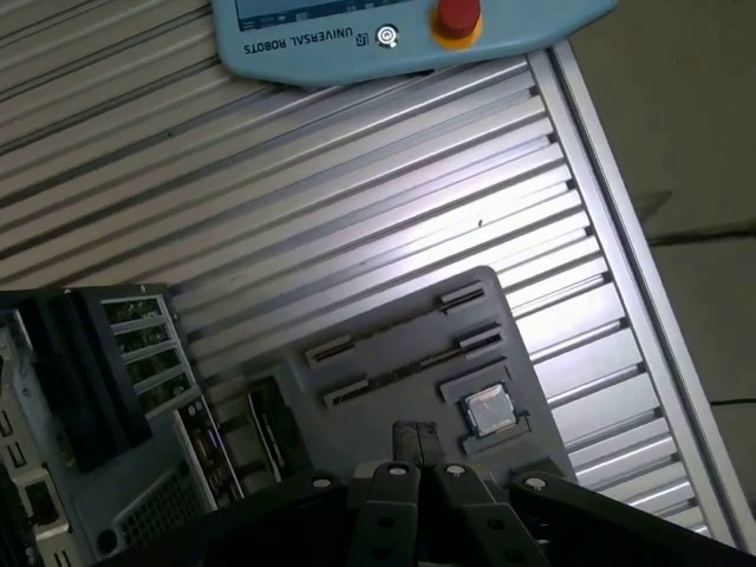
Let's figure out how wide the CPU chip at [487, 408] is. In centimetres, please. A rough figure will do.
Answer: 4 centimetres
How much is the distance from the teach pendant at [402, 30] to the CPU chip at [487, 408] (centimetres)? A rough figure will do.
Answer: 28 centimetres
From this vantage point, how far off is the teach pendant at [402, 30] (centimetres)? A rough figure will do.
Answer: 32 centimetres
